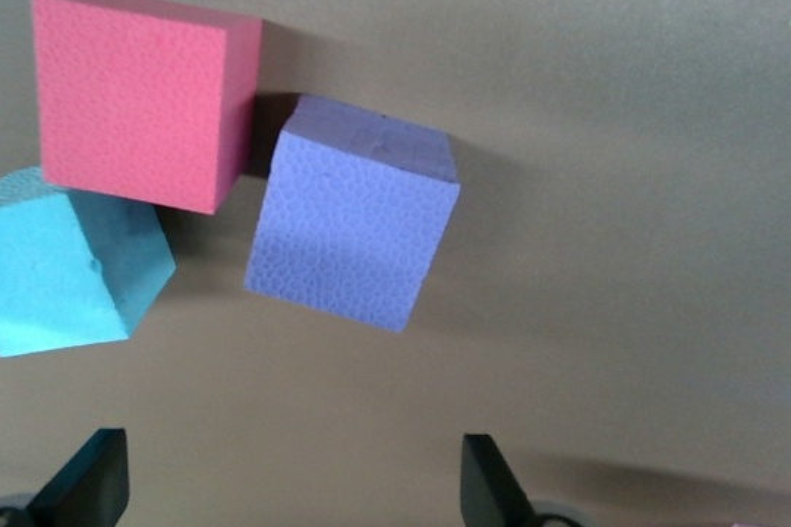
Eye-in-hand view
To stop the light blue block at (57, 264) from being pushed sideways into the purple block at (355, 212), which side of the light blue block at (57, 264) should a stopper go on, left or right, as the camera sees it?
right
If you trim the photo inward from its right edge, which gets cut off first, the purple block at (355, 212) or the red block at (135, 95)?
the purple block
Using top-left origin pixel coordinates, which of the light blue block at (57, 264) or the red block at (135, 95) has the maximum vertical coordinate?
the light blue block
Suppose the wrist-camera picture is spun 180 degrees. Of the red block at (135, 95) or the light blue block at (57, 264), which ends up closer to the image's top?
the light blue block
